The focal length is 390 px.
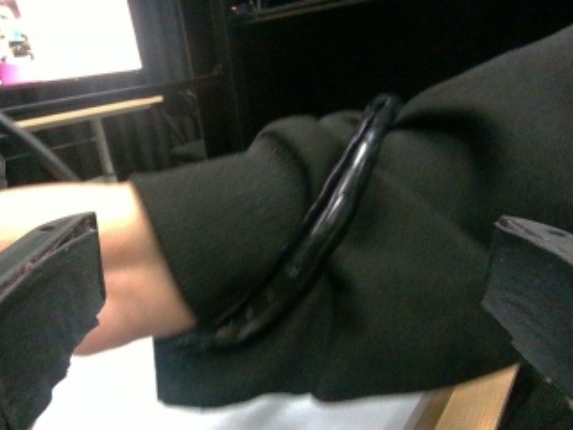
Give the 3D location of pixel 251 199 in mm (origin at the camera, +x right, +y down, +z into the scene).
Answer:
(-14, -6, 153)

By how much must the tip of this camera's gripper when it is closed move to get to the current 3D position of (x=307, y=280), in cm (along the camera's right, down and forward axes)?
(0.7, 1.8, 3.9)

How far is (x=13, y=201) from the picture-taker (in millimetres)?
144

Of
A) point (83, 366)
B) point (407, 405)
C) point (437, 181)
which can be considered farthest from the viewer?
point (83, 366)

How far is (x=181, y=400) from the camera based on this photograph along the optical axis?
16.8 cm

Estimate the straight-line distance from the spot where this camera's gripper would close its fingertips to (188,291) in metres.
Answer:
0.053

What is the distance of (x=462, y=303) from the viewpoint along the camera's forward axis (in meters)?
0.165

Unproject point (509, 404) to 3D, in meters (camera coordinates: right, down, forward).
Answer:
(0.154, 0.132, 0.281)

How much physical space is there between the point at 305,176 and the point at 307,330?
6.2 cm

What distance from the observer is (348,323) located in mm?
160

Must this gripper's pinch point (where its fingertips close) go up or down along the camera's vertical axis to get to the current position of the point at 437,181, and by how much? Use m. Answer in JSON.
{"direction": "up", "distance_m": 0.022}

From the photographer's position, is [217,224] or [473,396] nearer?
[217,224]

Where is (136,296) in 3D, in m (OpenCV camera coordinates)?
(-0.058, 0.031, 0.146)

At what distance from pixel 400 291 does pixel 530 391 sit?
0.193m

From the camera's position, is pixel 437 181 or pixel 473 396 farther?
pixel 473 396

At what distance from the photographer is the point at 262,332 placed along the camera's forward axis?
15.4cm

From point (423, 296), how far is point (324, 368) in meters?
0.051

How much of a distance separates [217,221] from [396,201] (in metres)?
0.073

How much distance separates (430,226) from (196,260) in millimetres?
96

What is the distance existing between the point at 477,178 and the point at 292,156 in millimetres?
78

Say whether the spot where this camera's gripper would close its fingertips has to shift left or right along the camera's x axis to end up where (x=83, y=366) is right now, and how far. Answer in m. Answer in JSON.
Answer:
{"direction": "left", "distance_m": 0.173}

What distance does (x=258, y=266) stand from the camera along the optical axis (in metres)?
0.152

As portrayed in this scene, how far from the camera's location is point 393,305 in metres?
0.160

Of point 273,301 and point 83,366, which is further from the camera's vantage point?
point 83,366

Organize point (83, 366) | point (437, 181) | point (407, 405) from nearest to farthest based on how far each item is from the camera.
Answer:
point (437, 181)
point (407, 405)
point (83, 366)

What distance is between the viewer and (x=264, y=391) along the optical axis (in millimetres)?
163

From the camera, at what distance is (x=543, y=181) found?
164 millimetres
